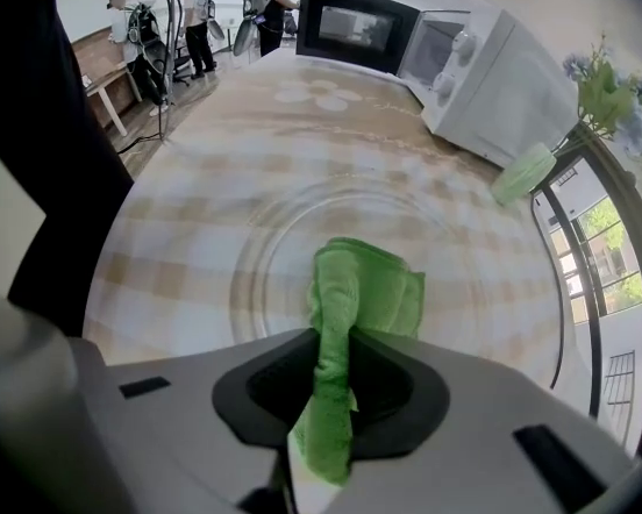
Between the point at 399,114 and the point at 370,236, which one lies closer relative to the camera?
the point at 370,236

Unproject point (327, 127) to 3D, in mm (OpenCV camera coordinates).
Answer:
(7, -187, 216)

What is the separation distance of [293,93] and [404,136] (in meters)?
0.223

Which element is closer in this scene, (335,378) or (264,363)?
(264,363)

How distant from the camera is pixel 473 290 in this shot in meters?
0.147

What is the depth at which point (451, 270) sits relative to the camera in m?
0.152

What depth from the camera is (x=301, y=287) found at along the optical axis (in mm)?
134

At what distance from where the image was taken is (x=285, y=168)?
0.177 meters

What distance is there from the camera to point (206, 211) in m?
0.149

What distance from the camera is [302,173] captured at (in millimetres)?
176

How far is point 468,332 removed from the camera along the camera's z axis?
131 mm

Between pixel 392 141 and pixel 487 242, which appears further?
pixel 392 141

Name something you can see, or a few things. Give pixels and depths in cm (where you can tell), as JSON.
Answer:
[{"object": "white microwave", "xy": [492, 81]}, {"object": "checked counter", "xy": [191, 170], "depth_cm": 16.5}, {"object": "green cloth", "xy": [370, 291], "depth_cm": 11.2}, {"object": "glass turntable plate", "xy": [475, 298]}]

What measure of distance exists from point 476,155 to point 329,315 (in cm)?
42.9

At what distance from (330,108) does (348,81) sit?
0.196 m

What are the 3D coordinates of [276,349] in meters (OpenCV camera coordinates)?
(-0.022, 0.044, 0.079)

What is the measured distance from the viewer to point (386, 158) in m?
0.203

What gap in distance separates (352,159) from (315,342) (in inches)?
7.79
